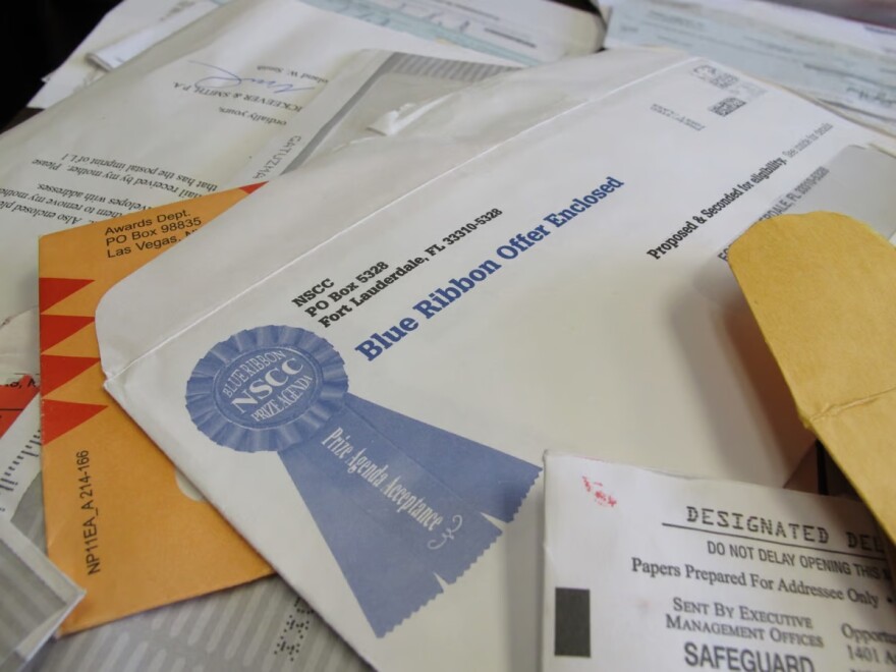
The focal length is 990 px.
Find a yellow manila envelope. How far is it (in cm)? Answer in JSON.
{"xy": [109, 451], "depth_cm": 25.1}
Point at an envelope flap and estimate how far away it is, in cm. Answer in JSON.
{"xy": [345, 197], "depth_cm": 30.4}
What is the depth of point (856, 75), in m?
0.43
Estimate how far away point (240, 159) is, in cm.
35.7
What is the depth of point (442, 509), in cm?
24.0
